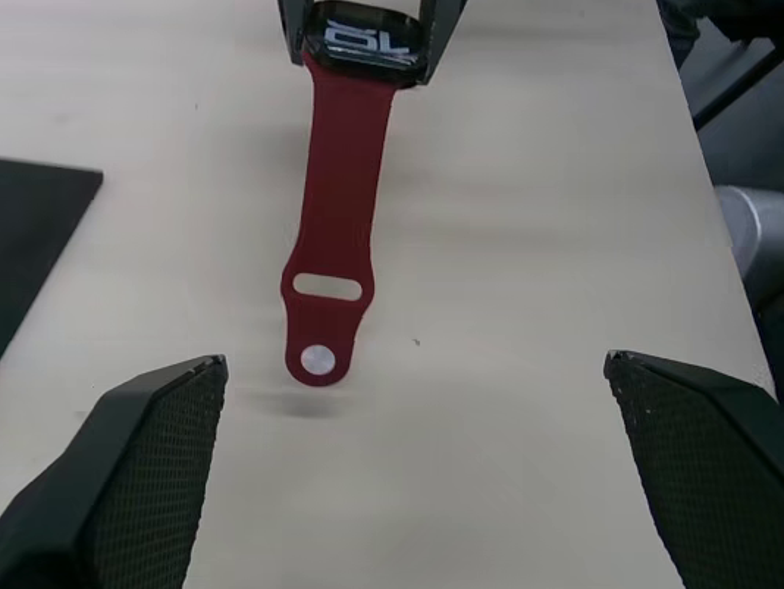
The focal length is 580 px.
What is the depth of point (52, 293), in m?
0.212
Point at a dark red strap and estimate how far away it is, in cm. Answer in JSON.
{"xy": [351, 105], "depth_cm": 15.4}
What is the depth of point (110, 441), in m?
0.065
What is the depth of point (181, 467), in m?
0.080
